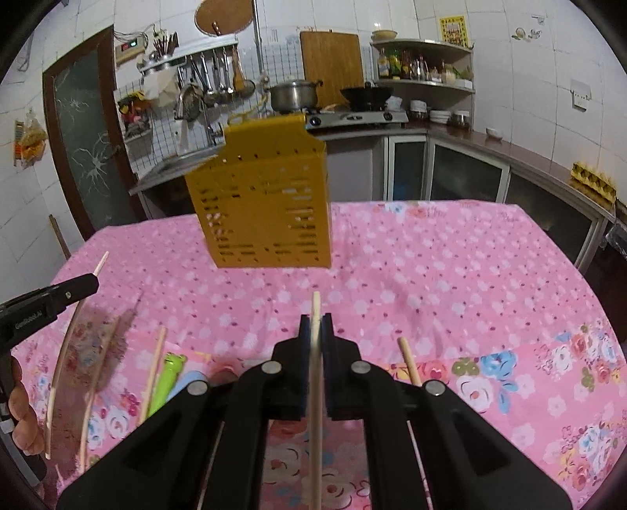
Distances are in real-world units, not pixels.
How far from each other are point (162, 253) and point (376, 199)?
1216 mm

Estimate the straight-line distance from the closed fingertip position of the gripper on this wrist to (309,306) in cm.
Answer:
10.7

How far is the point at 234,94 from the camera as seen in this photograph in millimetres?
1117

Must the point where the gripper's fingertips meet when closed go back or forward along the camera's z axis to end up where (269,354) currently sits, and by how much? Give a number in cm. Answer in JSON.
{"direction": "forward", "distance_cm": 6.7}

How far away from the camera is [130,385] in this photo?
163mm

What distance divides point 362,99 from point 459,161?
62.9 centimetres

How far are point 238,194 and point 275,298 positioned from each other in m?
0.116

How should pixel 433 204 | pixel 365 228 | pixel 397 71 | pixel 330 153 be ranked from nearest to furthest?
1. pixel 365 228
2. pixel 433 204
3. pixel 330 153
4. pixel 397 71

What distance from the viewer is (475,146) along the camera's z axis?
875mm

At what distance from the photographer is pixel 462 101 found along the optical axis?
4.088 feet

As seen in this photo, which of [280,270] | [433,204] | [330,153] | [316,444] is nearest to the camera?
[316,444]

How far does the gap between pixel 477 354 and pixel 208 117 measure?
1525 mm

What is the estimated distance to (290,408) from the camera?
0.061 metres

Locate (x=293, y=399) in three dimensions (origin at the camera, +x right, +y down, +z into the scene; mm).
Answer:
(-6, 42, 63)

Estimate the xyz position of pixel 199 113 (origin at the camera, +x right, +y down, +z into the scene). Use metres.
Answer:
(-0.678, -0.853, 1.123)

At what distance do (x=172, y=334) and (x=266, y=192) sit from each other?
7.13 inches

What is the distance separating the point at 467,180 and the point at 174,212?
4.867 feet

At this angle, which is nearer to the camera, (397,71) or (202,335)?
(202,335)

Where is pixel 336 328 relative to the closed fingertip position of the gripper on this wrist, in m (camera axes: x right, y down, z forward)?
(0.019, 0.028, 0.083)

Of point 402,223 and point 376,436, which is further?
point 402,223

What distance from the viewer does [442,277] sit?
24.5cm

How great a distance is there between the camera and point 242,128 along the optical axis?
0.261 m

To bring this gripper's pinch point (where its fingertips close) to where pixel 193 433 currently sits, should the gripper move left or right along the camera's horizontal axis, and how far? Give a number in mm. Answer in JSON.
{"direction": "left", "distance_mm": 31}

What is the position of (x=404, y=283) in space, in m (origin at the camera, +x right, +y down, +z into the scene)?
(0.096, 0.027, 0.243)

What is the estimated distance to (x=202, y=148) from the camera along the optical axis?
119.4 cm

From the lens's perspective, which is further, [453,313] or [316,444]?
[453,313]

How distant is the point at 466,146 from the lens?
93.0 cm
